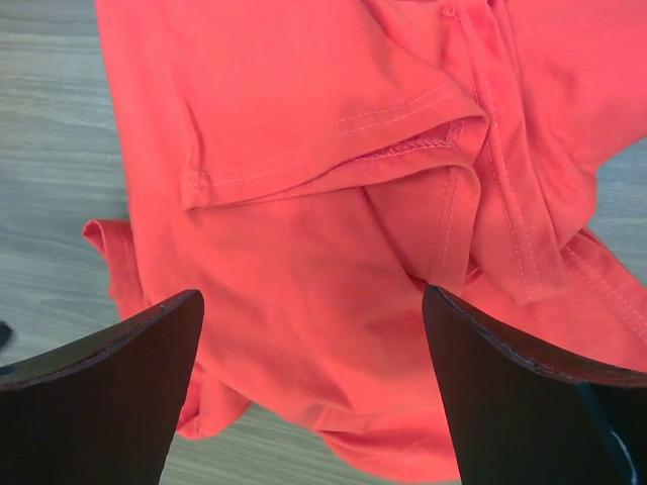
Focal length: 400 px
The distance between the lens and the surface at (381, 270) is 20.5 centimetres.
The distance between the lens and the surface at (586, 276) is 21.0 centimetres.
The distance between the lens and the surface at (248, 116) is 20.3 centimetres.
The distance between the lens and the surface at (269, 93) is 19.7 centimetres.
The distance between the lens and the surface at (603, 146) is 18.8 centimetres.
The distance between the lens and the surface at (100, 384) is 8.2 centimetres.
